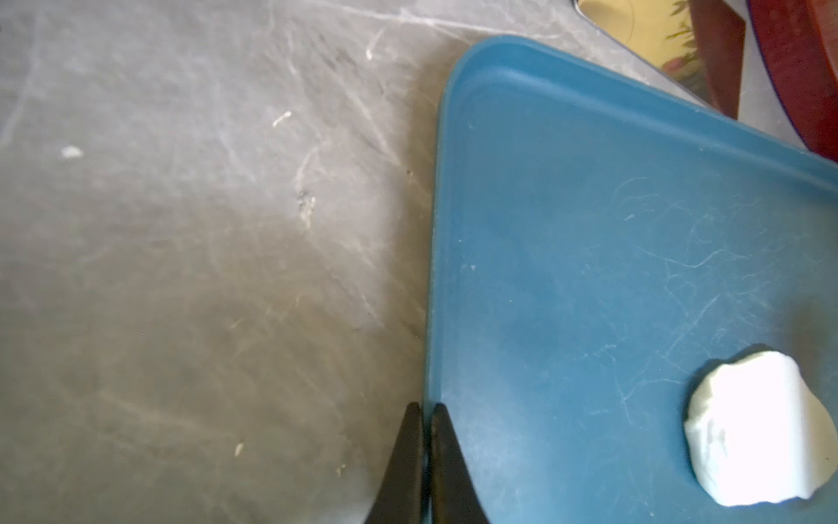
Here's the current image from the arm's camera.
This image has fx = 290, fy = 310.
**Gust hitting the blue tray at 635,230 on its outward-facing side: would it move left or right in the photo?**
Left

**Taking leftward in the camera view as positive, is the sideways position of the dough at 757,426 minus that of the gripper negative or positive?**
Negative

